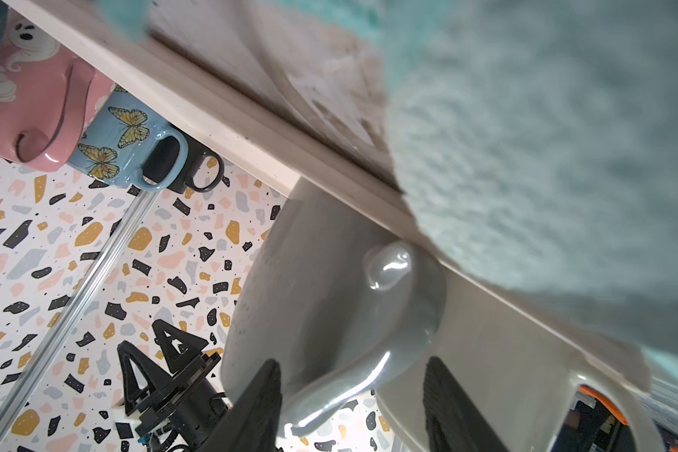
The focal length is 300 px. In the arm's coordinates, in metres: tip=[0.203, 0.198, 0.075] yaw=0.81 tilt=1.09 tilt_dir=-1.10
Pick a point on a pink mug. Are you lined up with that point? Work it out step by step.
Pink mug: pixel (23, 115)
Where the gripper would land if lowered straight down: (348, 374)
Error right in the image: about -0.312 m
Error up in the image: about -0.149 m (measured parallel to the ground, though from here the point appears above the landing spot)
Image right, in the arm's axes = (cos(yaw), sin(yaw)) = (cos(0.81), sin(0.81)) = (0.689, 0.724)
Image up, in the arm's axes = (-sin(yaw), cos(yaw)) = (-0.724, 0.689)
Move = error right * image right + error up * image up = -0.312 * (0.689, 0.724) + (-0.149) * (-0.724, 0.689) = (-0.107, -0.329) m
New position = tip + move = (0.203, 0.198) + (-0.107, -0.329) = (0.096, -0.131) m
Distance to move = sqrt((-0.107)^2 + (-0.329)^2) = 0.346 m
Lined up (within 0.02 m)? 0.346 >= 0.02, so no
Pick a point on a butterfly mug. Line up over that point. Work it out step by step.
Butterfly mug: pixel (117, 144)
Where the gripper would land if lowered straight down: (348, 374)
Error right in the image: about -0.315 m
Error up in the image: about -0.253 m (measured parallel to the ground, though from here the point appears above the landing spot)
Image right, in the arm's axes = (cos(yaw), sin(yaw)) = (cos(0.81), sin(0.81)) = (0.689, 0.724)
Image up, in the arm's axes = (-sin(yaw), cos(yaw)) = (-0.724, 0.689)
Move = error right * image right + error up * image up = -0.315 * (0.689, 0.724) + (-0.253) * (-0.724, 0.689) = (-0.034, -0.402) m
New position = tip + move = (0.203, 0.198) + (-0.034, -0.402) = (0.169, -0.204) m
Distance to move = sqrt((-0.034)^2 + (-0.402)^2) = 0.403 m
Lined up to begin with (within 0.02 m)? 0.403 >= 0.02, so no
